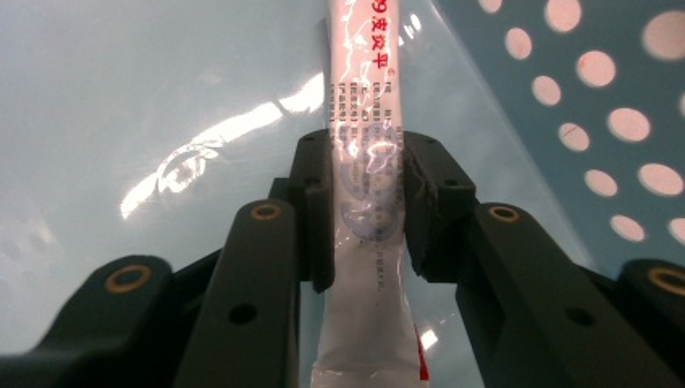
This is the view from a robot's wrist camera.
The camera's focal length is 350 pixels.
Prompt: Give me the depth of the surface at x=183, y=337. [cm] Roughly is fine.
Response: Along the camera's viewing axis, the surface at x=183, y=337 is 7 centimetres out.

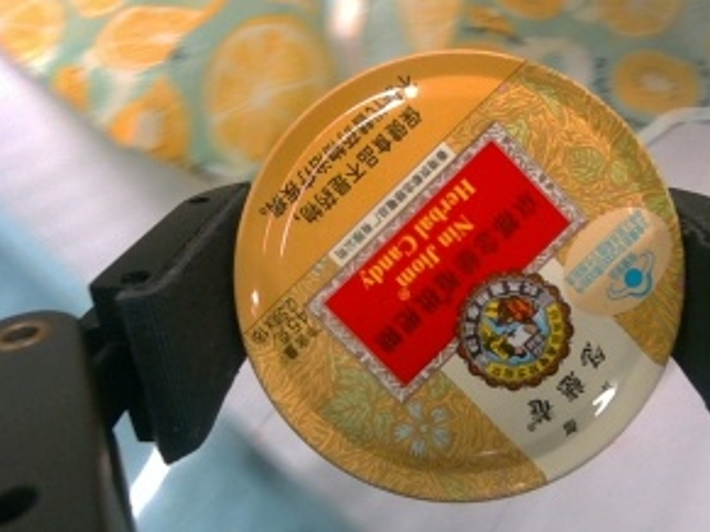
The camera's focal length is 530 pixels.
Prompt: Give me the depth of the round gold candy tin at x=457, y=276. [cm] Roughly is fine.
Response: Along the camera's viewing axis, the round gold candy tin at x=457, y=276 is 7 centimetres out.

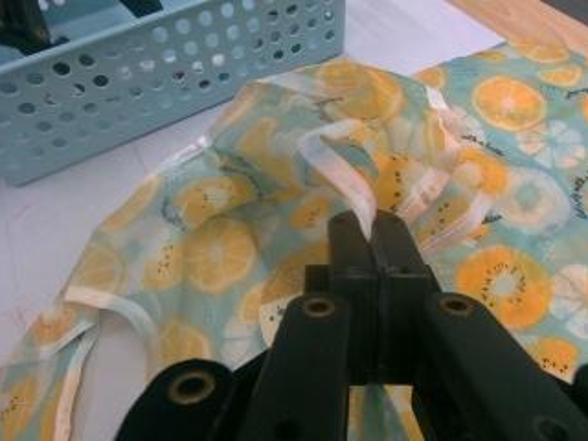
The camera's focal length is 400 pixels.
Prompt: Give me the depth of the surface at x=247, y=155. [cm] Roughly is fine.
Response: Along the camera's viewing axis, the surface at x=247, y=155 is 20 centimetres out.

